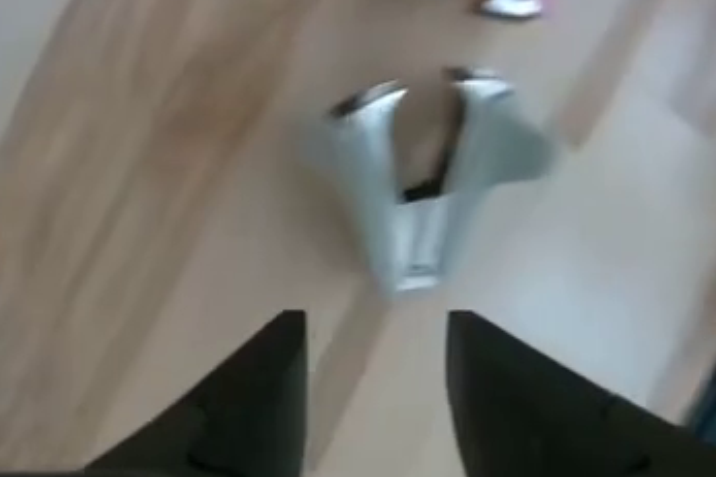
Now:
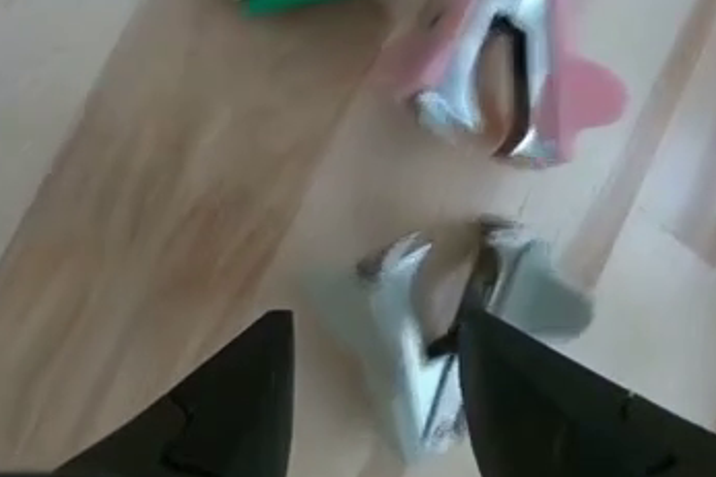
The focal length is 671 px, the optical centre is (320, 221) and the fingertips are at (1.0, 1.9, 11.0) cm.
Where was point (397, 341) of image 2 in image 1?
[374, 182]
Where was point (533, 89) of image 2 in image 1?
out of view
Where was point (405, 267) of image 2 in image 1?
[381, 111]
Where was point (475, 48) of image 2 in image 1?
out of view
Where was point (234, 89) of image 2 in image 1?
out of view
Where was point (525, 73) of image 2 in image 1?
out of view
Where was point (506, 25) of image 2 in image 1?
out of view
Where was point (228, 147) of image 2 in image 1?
[221, 1]
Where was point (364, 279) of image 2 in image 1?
[340, 118]
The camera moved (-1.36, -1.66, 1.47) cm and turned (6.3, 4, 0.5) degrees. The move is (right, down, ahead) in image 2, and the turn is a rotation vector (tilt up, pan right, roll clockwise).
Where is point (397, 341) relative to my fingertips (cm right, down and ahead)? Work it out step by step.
Match in image 1: (374, 182)
Lens distortion: small
Without the rotation = (374, 182) rotated by (-6.3, -4, -0.5) degrees = (327, 256)
Disparity in y = 256 - 341 = -85 px
Pixels from centre = 256 - 221 = 35 px
Depth = (focal length · move down - pixels from centre · move ahead) / disparity = (671 · (-1.66) - 35 · 1.47) / (-85) = (-1113.86 - 51.45) / (-85) = -1165.31 / (-85) = 13.7 cm
Right of the camera = (x - centre x) · depth / focal length = (397 - 320) · 13.7 / 671 = 1.6 cm
Down from the camera = (y - centre y) · depth / focal length = (341 - 221) · 13.7 / 671 = 2.5 cm
Offset = (right, down, depth) - fingertips = (1.6, 2.5, 13.7) - (1.0, 1.9, 11.0) = (0.6, 0.6, 2.7) cm
Between the fingers? no
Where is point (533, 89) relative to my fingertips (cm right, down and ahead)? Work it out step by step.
Match in image 1: out of view, so can't triangulate
Estimated depth ≈ 13.9 cm
Right of the camera = (x - centre x) · depth / focal length = (533 - 320) · 13.9 / 671 = 4.4 cm
Down from the camera = (y - centre y) · depth / focal length = (89 - 221) · 13.9 / 671 = -2.7 cm
Offset = (right, down, depth) - fingertips = (4.4, -2.7, 13.9) - (1.0, 1.9, 11.0) = (3.4, -4.6, 2.9) cm
Between the fingers? no
